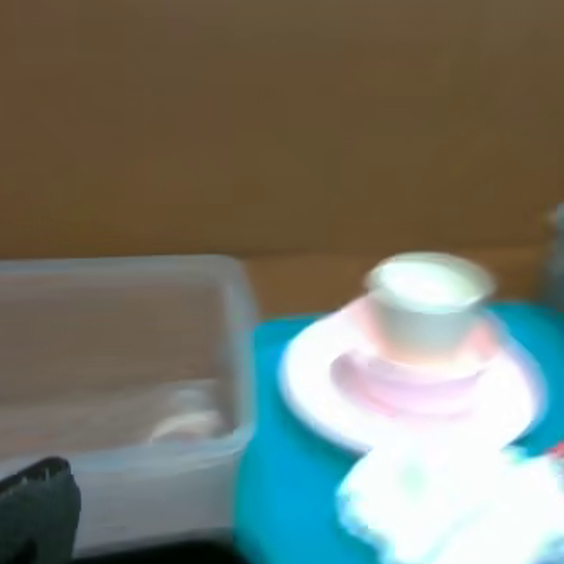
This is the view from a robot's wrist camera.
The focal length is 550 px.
left or right from the gripper to the cup near (429, 286):
right
the pale pink plate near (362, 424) sideways correction:
1.3 centimeters right
approach-axis distance from fingertips to the pale pink plate:
21.4 centimeters
